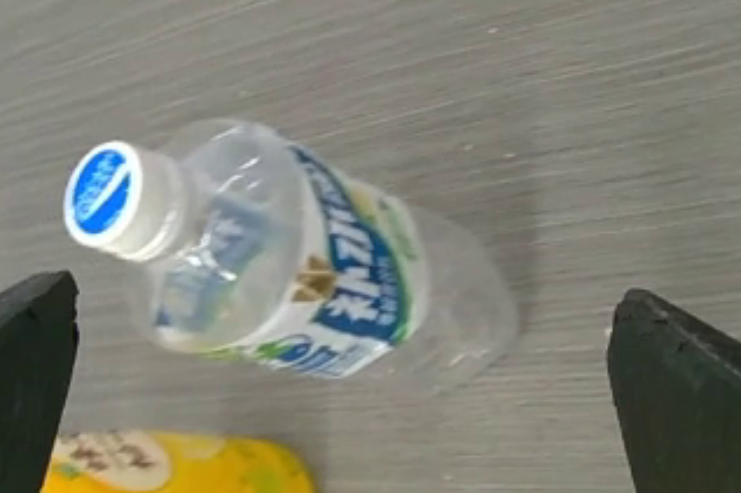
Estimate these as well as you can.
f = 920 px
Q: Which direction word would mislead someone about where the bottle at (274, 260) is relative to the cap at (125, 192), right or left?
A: Left.
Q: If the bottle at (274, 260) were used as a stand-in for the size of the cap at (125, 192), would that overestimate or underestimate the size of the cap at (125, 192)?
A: Overestimate.
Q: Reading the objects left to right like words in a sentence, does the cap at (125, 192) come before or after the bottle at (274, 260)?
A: Before.
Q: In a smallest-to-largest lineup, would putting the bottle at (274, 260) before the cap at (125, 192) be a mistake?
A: Yes.
